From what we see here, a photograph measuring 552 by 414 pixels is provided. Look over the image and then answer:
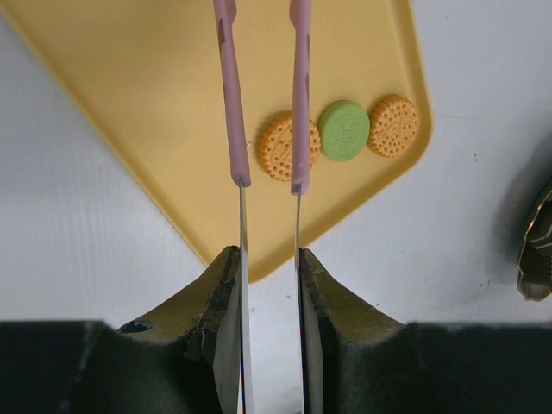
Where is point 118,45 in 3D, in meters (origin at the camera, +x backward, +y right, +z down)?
(-0.206, -0.087, -0.089)

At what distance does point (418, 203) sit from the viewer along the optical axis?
37.2cm

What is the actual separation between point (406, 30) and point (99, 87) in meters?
0.22

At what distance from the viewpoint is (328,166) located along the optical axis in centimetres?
30.2

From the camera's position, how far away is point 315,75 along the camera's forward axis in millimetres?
266

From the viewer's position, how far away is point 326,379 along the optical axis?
66mm

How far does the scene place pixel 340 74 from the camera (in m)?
0.27

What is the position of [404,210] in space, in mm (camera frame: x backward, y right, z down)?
(-367, 126, 4)

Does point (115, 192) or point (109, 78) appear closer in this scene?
point (109, 78)

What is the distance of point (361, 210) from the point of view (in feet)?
1.12

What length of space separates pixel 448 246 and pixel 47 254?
0.39 meters

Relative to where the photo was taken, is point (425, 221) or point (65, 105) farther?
point (425, 221)

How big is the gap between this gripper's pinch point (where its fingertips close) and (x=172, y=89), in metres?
0.14

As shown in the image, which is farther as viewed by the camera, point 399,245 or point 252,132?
point 399,245

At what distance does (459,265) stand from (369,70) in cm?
28.5

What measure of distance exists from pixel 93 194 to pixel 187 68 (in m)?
0.10

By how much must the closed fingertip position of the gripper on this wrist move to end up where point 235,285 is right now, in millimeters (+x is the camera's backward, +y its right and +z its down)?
(41, -10, 3)

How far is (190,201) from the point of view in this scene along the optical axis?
26.1 cm

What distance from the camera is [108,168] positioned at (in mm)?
230

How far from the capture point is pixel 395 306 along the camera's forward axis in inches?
16.76

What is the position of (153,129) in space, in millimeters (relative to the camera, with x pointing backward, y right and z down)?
(-232, -76, -48)

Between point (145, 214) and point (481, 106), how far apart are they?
1.053 feet

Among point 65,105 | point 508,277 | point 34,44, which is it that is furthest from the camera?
point 508,277

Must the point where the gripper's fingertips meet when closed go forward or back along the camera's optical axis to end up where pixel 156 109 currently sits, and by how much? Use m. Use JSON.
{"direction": "forward", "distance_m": 0.079}

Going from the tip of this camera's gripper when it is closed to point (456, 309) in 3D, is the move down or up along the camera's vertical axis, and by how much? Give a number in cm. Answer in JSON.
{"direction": "down", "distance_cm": 11.5}

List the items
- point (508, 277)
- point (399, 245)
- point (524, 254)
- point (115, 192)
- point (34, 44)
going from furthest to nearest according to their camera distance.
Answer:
1. point (508, 277)
2. point (524, 254)
3. point (399, 245)
4. point (115, 192)
5. point (34, 44)

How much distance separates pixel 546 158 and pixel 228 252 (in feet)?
1.52
